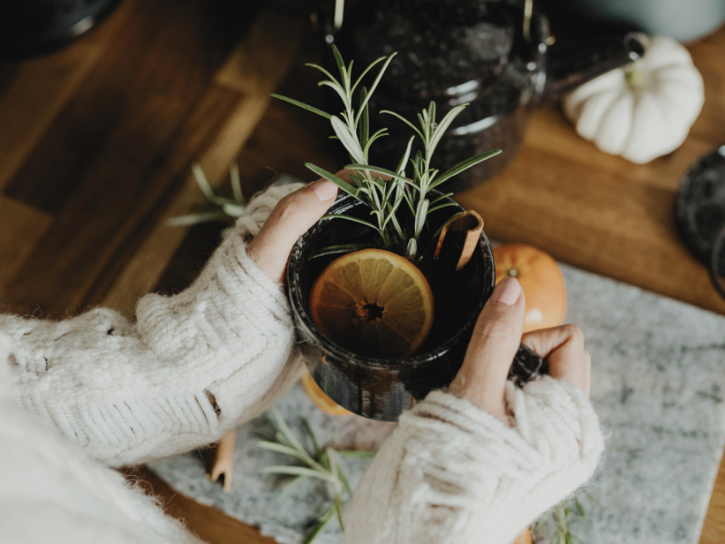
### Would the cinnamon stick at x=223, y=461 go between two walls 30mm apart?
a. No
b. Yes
b

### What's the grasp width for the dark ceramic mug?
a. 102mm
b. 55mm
a

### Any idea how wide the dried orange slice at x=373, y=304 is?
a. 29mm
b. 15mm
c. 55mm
c

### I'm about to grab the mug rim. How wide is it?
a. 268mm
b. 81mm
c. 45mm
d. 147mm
b

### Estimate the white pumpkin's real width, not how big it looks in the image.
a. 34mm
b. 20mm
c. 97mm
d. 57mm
c

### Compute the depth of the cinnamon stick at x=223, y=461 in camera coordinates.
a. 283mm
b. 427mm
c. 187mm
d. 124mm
b

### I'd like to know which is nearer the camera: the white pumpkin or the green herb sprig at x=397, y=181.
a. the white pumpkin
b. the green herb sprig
b

